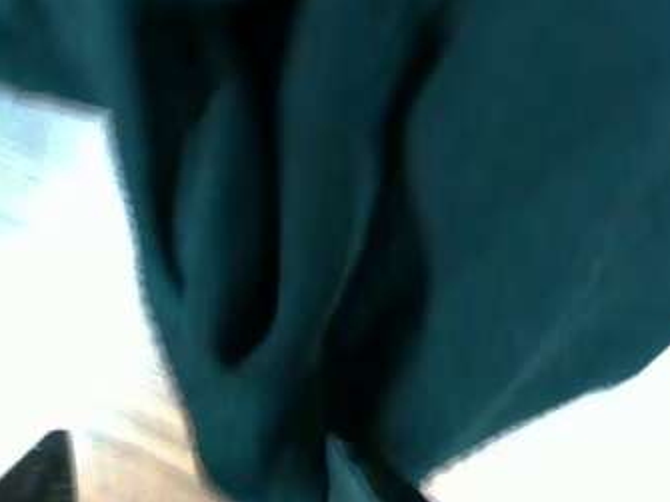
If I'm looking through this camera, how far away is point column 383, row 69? 0.132 m from the camera.
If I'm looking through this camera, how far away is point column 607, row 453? 0.262 m from the camera.
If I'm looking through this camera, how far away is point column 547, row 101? 0.137 m from the camera.
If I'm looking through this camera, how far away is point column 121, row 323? 0.280 m from the camera.
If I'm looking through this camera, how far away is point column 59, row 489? 0.079 m from the camera.
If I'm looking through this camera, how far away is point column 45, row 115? 0.243 m from the camera.
